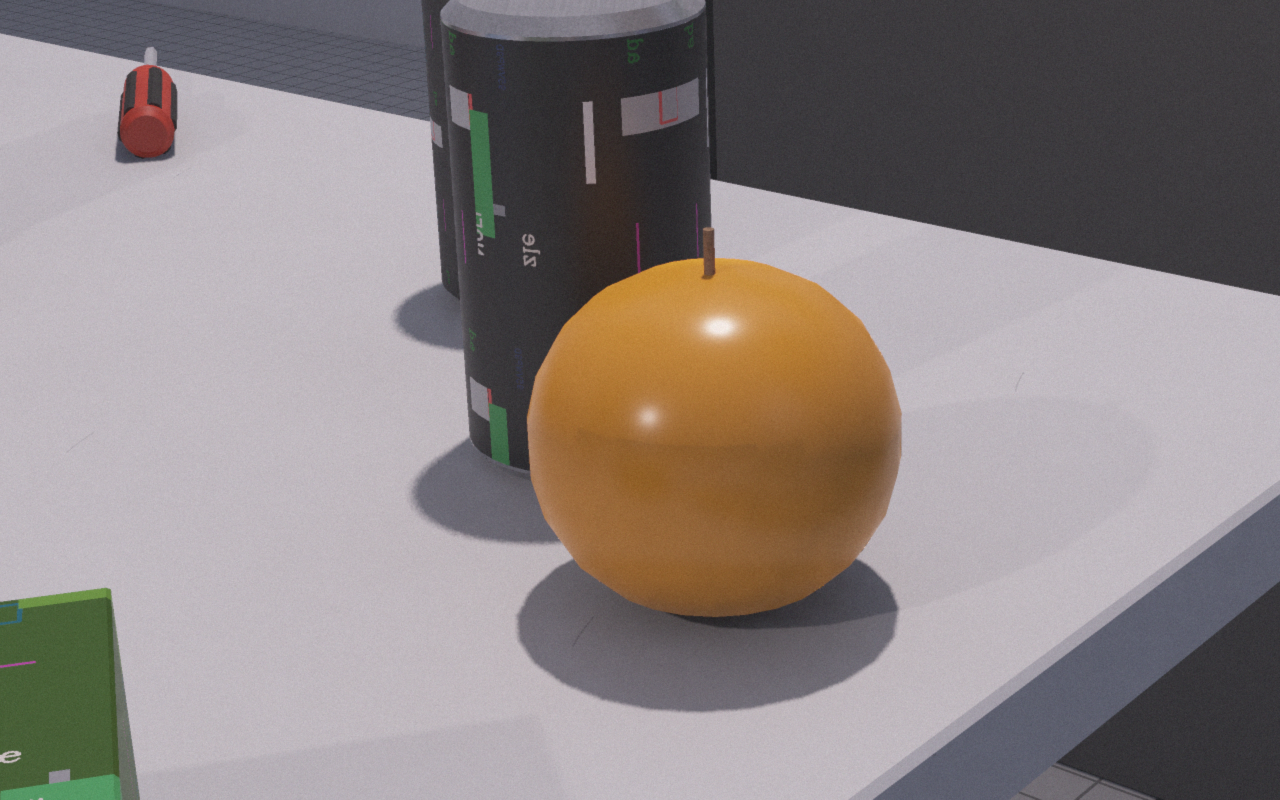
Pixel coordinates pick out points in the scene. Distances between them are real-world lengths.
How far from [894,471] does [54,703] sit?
207mm

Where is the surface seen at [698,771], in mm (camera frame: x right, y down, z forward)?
(12, 74, 454)

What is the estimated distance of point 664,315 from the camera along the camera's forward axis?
19.03 inches

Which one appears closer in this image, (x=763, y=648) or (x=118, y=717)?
(x=118, y=717)

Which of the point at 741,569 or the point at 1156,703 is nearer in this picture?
the point at 741,569

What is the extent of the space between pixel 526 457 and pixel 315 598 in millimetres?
76

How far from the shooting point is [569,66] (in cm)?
53.8

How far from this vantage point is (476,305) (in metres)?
0.576

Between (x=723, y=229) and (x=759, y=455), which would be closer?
(x=759, y=455)

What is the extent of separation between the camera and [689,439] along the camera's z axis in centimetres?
47.1

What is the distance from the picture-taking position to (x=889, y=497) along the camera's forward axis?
50.2 cm

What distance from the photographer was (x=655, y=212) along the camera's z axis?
1.829 ft

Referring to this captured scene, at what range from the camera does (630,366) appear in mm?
478

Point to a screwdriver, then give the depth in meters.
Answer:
(148,109), 0.875 meters

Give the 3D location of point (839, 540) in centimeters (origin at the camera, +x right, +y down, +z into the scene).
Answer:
(4.3, 3.0, 48.8)

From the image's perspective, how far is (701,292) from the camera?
1.603 feet

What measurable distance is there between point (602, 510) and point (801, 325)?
0.058 m

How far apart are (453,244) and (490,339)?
128 mm
